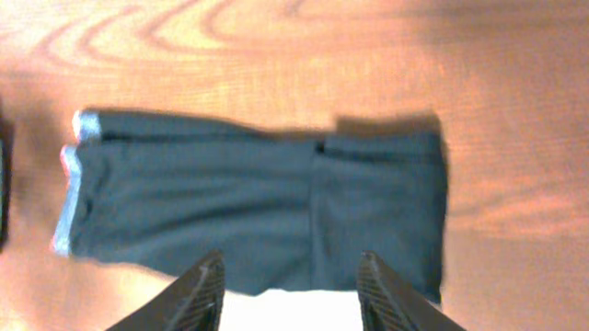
> The black fabric at (199, 187): left or right of the hand?
Left.
> Determine the axial distance between the fingertips and the black fabric at (199, 187).
25.0 cm.
